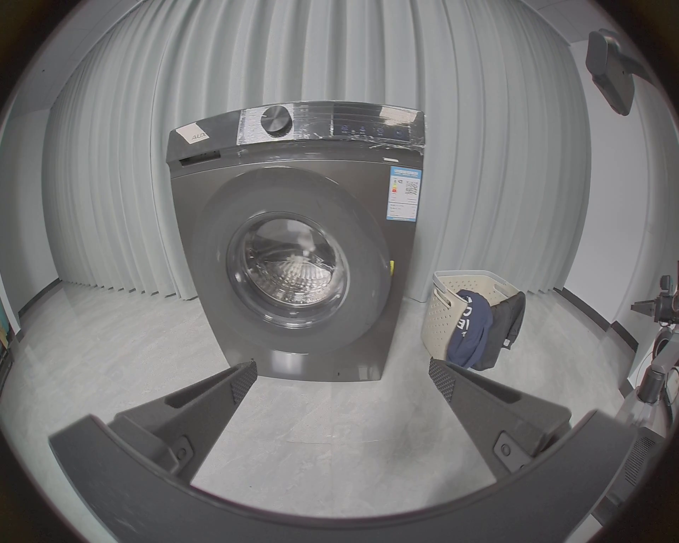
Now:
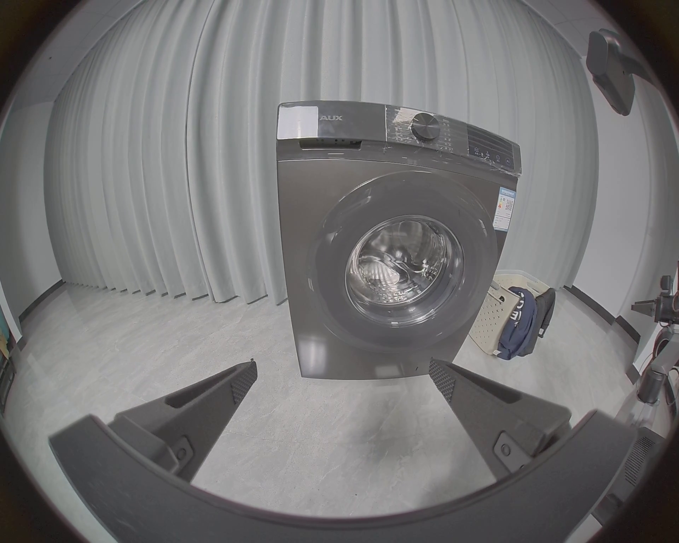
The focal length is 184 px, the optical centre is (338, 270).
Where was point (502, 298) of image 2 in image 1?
[449, 303]
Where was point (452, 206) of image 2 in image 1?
[309, 198]
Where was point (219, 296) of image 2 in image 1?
[184, 294]
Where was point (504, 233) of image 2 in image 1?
[411, 224]
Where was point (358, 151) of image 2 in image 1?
[220, 160]
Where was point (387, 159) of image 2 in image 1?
[243, 162]
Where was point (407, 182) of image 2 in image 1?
[256, 181]
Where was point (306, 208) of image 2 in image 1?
[192, 215]
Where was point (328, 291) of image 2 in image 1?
[217, 289]
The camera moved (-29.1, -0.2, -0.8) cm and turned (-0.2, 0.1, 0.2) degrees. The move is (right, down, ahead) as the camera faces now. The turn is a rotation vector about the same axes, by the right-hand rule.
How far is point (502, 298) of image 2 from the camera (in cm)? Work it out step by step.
Same point in image 1: (449, 303)
Lens distortion: too large to triangulate
Depth by eye ≈ 62.3 cm
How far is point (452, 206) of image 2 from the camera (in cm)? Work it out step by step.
Same point in image 1: (309, 198)
Lens distortion: too large to triangulate
Depth by eye ≈ 33.3 cm
